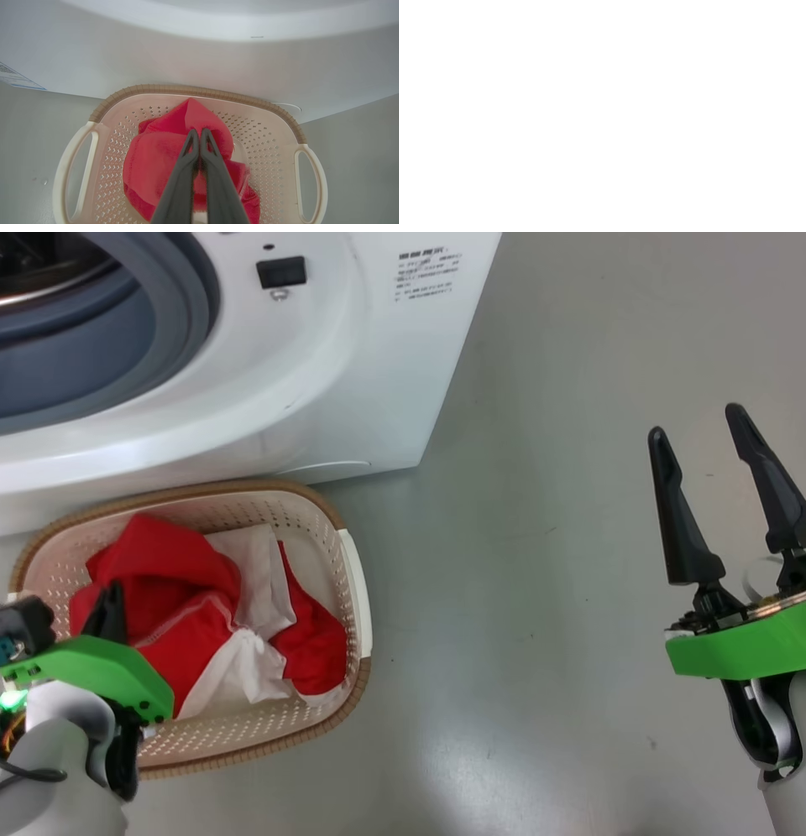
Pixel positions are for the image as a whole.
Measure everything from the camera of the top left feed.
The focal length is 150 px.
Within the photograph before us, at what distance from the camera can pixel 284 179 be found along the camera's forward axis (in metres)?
0.237

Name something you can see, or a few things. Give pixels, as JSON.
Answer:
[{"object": "clothes", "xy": [155, 155]}]

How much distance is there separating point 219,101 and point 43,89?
0.350 metres

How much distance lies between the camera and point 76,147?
0.511ft

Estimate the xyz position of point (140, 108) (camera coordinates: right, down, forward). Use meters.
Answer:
(-0.089, -0.017, 0.228)

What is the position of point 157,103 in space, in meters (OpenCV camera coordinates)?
(-0.064, -0.024, 0.229)

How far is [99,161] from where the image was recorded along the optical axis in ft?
0.654

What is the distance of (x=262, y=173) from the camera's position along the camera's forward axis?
0.271 metres

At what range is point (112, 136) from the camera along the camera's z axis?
21.5 cm

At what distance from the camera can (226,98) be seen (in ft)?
0.696

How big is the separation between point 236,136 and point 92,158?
9.23 inches

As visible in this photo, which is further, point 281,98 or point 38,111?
point 38,111

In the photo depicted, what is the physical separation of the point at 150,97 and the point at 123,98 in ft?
0.116

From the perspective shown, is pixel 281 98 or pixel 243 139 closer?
pixel 281 98

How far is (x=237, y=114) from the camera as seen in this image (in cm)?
24.2

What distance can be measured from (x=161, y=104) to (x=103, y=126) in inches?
3.27

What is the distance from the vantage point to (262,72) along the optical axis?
159 mm
